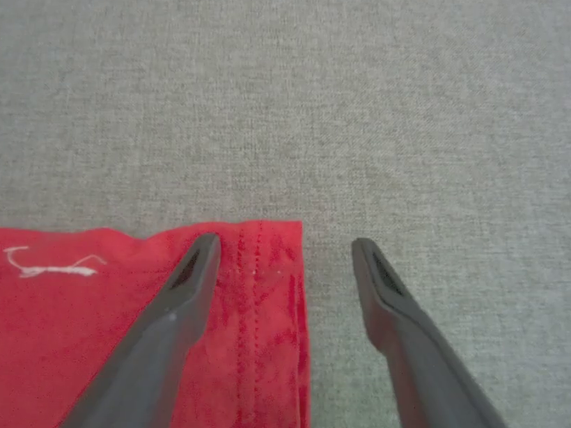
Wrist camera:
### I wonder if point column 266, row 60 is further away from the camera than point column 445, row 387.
yes

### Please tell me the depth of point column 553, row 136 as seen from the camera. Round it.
approx. 0.13 m

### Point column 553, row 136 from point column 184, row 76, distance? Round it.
approx. 0.14 m

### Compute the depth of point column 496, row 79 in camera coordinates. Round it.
approx. 0.14 m

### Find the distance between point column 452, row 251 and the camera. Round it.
approx. 0.12 m

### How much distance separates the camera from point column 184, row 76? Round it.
approx. 0.13 m

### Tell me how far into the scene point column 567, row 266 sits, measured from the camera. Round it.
approx. 0.12 m

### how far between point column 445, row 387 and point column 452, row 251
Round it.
approx. 0.07 m

